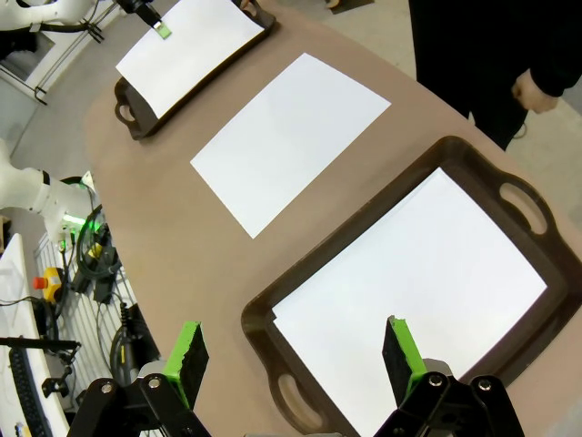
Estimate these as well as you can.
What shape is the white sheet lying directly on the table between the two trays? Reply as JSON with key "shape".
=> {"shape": "rectangle"}
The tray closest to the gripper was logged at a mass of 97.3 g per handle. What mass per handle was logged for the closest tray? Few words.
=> 97.3 g per handle
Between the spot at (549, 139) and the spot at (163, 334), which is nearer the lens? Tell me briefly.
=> That would be the spot at (163, 334).
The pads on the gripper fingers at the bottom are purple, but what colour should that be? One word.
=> Green
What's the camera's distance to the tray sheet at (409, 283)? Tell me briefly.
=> Roughly 387 mm.
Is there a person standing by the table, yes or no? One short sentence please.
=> Yes, someone in dark clothes is standing near the table.
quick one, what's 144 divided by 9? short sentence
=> 144 divided by 9 is 16.
